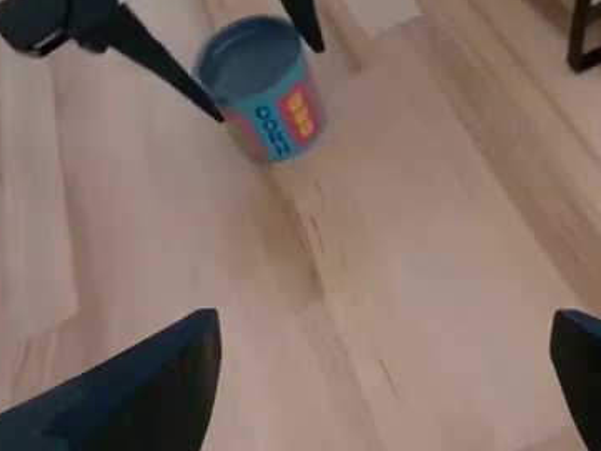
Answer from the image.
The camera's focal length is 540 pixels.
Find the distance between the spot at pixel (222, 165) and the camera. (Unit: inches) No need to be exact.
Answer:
About 14 inches
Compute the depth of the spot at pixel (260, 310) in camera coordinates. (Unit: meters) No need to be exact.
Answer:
About 0.29 meters
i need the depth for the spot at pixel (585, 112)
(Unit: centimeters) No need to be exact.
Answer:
About 29 centimeters
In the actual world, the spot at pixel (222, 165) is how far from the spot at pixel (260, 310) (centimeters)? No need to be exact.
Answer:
About 11 centimeters
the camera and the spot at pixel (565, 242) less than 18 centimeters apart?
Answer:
No
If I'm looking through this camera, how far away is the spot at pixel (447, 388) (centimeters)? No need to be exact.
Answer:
About 24 centimeters
